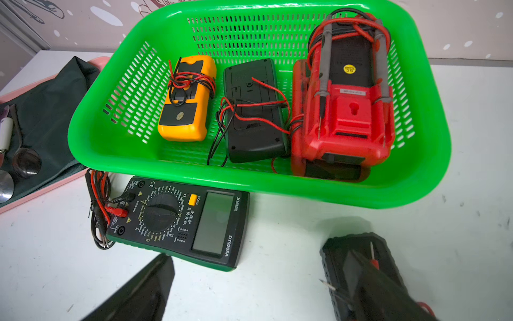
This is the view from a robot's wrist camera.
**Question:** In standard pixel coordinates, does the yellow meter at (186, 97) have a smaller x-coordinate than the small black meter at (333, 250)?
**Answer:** yes

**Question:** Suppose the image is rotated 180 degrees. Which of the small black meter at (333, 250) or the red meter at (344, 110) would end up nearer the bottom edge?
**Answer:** the red meter

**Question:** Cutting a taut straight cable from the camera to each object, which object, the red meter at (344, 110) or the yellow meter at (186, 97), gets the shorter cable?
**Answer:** the red meter

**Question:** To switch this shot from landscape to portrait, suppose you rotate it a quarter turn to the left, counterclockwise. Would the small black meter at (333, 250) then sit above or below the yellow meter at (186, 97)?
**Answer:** above

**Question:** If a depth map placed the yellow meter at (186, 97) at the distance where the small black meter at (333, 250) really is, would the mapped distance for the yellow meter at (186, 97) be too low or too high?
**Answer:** too low

